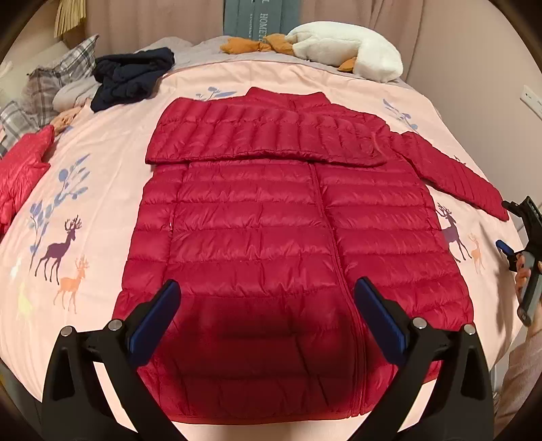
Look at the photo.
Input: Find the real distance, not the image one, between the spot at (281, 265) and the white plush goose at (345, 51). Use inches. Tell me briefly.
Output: It's about 32.2 in.
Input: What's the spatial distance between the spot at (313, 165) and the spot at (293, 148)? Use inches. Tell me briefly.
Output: They're about 1.4 in apart.
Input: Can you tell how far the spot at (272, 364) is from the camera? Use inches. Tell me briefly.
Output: 4.9 in or so.
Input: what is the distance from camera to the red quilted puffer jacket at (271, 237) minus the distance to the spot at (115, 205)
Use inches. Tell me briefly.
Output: Approximately -1.8 in.
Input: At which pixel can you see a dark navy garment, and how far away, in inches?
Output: (132, 74), 16.7 in
